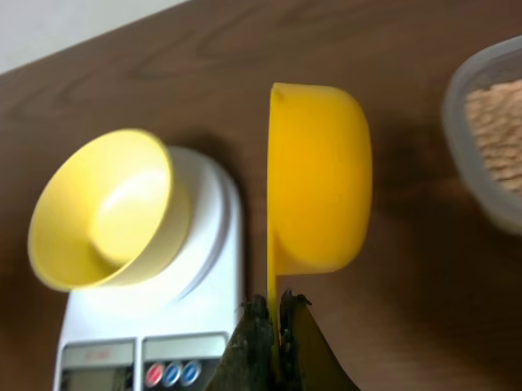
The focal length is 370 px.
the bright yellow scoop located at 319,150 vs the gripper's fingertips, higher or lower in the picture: Higher.
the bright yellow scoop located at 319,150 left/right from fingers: 0.014 m to the right.
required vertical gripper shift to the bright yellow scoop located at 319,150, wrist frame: 0.042 m up.
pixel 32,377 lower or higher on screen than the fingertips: Lower.
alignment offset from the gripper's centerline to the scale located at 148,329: 0.086 m to the left, then 0.125 m down.
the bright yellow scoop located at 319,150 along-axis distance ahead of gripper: 0.023 m.
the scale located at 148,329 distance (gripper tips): 0.202 m.
